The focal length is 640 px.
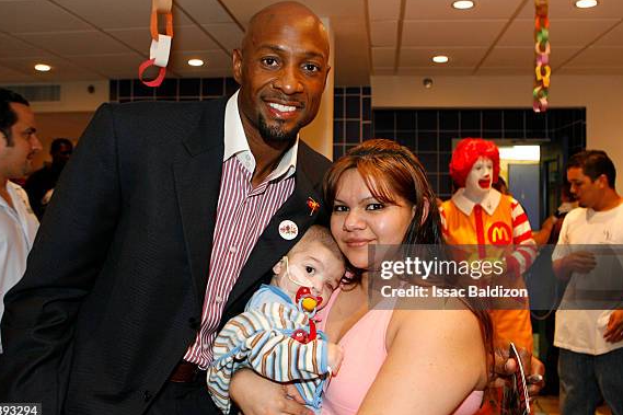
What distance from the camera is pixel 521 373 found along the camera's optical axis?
1196mm

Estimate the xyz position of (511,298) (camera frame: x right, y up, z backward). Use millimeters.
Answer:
(913, -414, -2909)

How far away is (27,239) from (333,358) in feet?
6.51

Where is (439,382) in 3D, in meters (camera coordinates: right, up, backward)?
(0.23, -0.32, -1.16)

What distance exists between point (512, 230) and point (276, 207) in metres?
2.17

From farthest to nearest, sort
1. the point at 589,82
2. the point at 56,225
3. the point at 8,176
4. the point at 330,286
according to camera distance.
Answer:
the point at 589,82
the point at 8,176
the point at 330,286
the point at 56,225

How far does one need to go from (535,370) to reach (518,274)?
1.61 metres

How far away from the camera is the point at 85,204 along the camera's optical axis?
1308mm

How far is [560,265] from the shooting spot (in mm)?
3313

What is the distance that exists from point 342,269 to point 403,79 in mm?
5421

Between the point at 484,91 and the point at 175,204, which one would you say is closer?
the point at 175,204

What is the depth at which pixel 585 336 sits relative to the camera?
11.0ft

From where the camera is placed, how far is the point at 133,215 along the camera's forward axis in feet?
4.42

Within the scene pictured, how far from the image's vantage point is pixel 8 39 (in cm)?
516

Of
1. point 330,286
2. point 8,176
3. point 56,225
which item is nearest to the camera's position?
point 56,225

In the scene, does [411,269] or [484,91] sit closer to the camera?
[411,269]

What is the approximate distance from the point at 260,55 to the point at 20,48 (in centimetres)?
468

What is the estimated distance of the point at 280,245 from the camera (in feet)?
4.79

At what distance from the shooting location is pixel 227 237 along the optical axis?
1.47 meters

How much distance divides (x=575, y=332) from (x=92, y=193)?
9.40ft

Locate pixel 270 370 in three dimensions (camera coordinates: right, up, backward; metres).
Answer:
(-0.08, -0.34, -1.32)

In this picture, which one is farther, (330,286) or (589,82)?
(589,82)

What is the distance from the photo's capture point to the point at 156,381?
134cm
